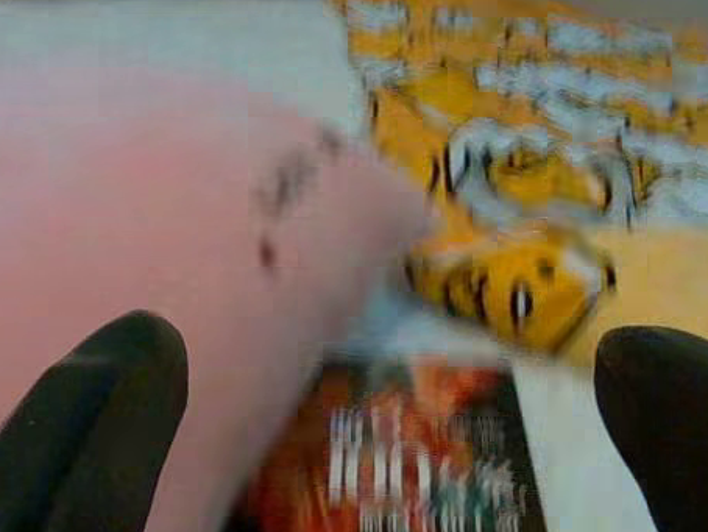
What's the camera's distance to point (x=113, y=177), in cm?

21.2 cm

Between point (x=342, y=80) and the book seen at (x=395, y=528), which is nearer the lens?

The book seen at (x=395, y=528)

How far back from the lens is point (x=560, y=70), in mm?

802 mm

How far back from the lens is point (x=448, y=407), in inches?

11.1 in

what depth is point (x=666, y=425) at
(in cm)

8.5 cm

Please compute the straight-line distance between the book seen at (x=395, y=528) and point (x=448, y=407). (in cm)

6.5 cm

